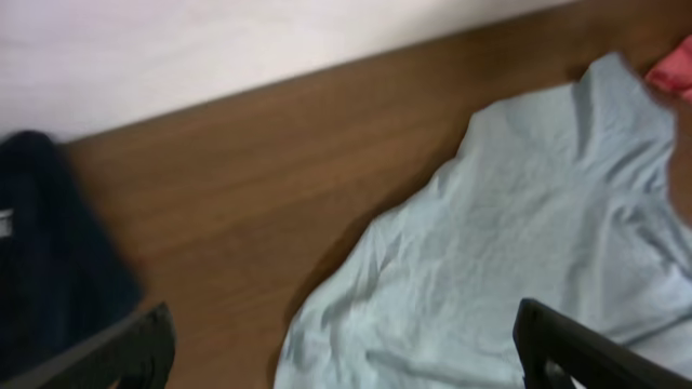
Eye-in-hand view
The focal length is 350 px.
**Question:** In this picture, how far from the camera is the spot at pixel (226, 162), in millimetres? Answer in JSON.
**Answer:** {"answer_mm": 393}

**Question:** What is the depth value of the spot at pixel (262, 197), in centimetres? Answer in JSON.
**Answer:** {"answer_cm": 38.5}

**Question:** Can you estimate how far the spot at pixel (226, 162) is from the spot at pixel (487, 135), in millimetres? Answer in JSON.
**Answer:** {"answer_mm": 314}

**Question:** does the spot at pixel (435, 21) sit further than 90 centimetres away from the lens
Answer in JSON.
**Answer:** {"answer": false}

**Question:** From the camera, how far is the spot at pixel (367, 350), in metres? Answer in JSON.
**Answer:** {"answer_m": 0.344}

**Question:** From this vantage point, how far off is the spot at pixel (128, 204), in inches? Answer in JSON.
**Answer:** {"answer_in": 14.5}

